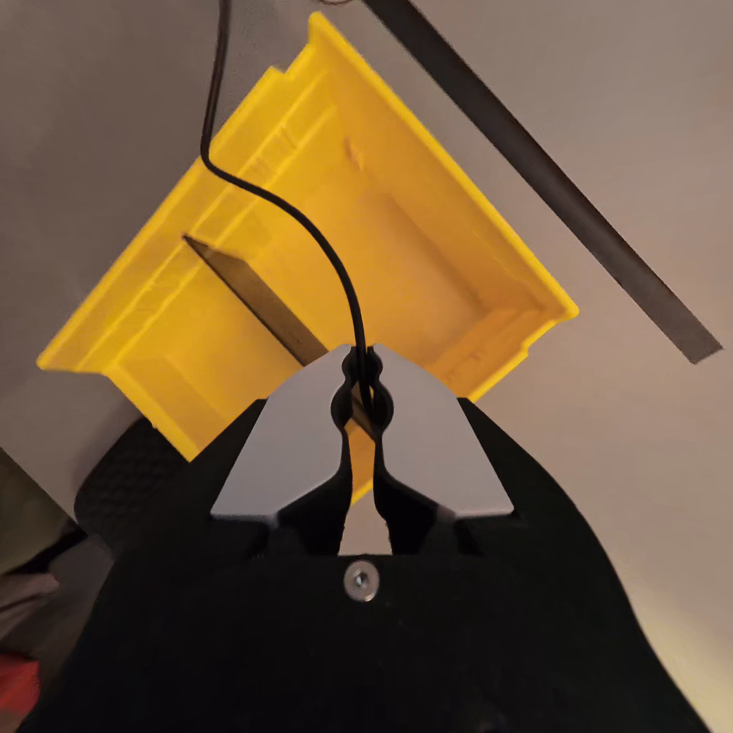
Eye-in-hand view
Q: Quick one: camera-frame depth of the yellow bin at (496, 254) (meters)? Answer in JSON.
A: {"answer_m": 0.188}
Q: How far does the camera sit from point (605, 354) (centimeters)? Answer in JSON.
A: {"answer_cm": 26.4}
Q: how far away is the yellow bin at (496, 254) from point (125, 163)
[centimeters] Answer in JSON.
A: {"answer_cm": 34.0}
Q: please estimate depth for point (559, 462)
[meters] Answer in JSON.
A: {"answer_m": 0.282}
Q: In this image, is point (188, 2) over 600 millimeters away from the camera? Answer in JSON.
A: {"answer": false}
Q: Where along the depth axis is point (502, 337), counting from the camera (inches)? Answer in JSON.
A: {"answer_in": 8.2}
